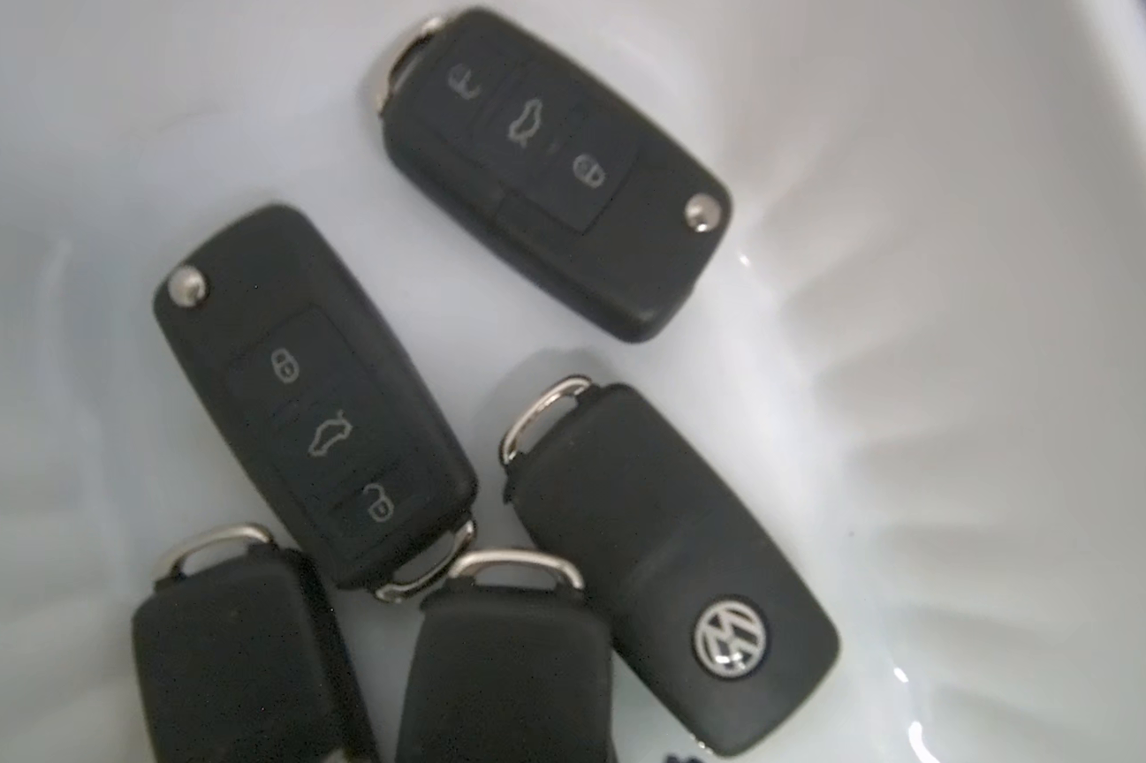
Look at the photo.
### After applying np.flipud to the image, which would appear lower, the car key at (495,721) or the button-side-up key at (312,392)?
The button-side-up key

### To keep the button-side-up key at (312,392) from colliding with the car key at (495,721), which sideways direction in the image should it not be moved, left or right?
Right

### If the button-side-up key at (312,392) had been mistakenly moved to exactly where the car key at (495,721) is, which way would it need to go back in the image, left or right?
Left

